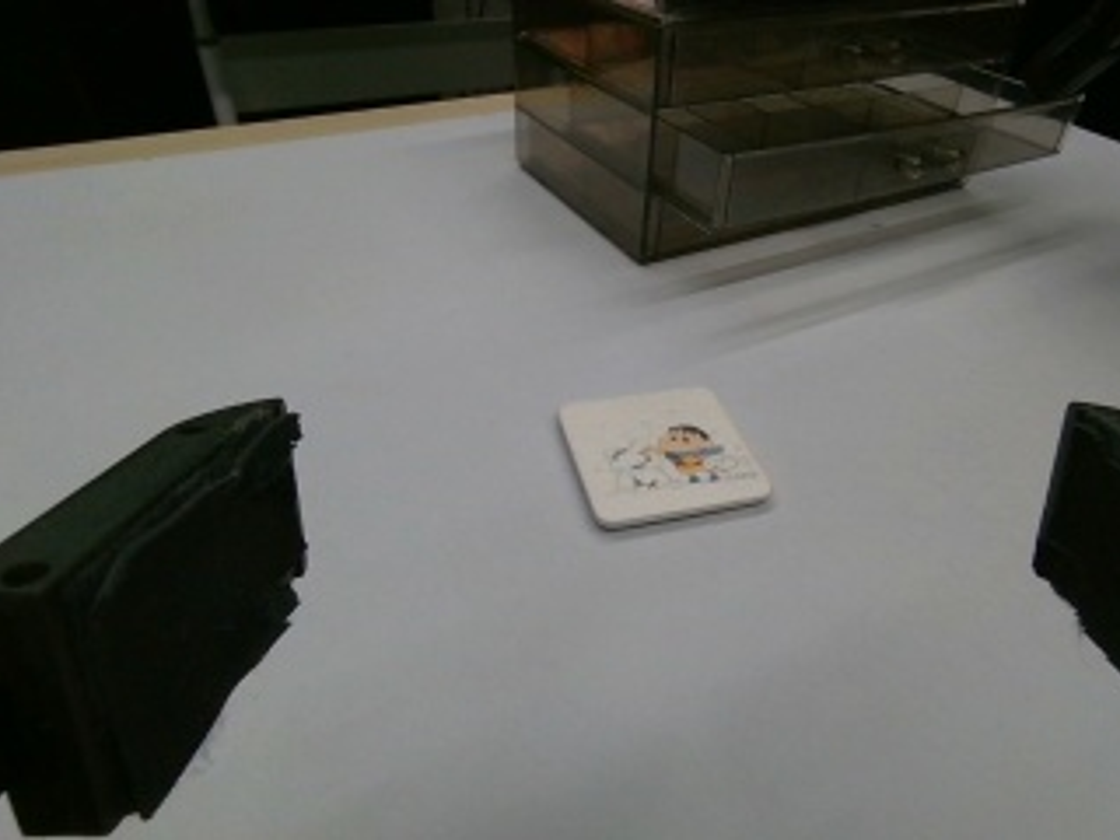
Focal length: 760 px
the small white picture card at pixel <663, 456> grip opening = 5.5 cm.
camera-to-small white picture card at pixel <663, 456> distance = 24.7 cm.
